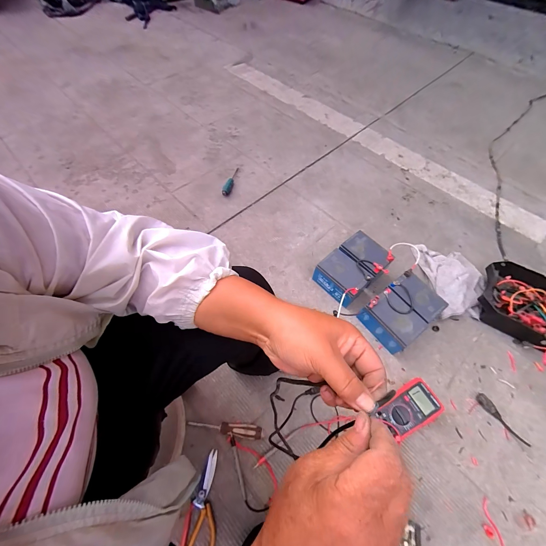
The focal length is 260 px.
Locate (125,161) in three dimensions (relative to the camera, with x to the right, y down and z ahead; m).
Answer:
(-0.653, -0.490, 1.132)

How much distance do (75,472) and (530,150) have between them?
197.4 centimetres

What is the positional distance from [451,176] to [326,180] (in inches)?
22.70

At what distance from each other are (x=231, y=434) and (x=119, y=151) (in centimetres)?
122.4

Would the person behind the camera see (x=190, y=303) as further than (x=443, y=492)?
No

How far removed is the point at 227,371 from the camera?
2.378 feet

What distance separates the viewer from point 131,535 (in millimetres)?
227

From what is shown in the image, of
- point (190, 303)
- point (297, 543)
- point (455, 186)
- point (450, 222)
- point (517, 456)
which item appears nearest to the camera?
point (297, 543)

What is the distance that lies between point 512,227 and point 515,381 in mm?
623

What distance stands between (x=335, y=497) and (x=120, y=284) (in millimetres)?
268

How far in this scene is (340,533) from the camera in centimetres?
15.1

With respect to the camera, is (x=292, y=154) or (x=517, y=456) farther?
(x=292, y=154)

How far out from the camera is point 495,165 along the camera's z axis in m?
1.202

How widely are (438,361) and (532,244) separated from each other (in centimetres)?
66.4

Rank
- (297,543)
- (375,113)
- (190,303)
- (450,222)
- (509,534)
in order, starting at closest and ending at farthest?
(297,543)
(190,303)
(509,534)
(450,222)
(375,113)

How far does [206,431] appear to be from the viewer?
651mm

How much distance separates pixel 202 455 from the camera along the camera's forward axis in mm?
624

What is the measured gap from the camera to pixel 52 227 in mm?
220

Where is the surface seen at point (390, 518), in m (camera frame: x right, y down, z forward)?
(0.074, 0.154, 0.160)

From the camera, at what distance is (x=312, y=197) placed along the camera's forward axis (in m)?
1.080

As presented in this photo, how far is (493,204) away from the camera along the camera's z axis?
1.076 meters

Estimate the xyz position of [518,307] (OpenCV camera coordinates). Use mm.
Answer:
(752, 106, 786)
